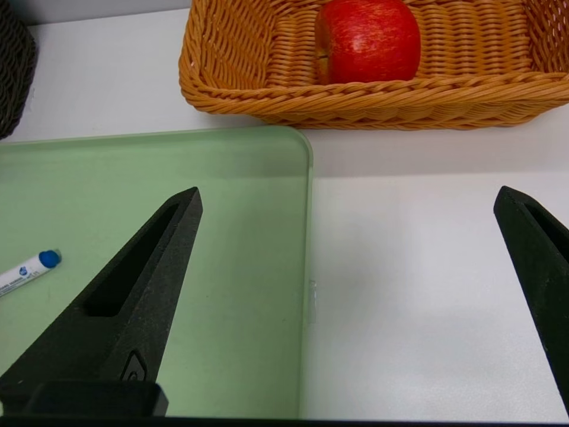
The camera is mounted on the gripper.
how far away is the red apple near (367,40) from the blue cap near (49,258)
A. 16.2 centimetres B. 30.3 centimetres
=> B
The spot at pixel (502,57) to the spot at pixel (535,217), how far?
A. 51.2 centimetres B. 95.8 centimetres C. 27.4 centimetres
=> C
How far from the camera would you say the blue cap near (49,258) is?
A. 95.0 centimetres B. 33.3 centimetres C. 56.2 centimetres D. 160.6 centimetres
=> B
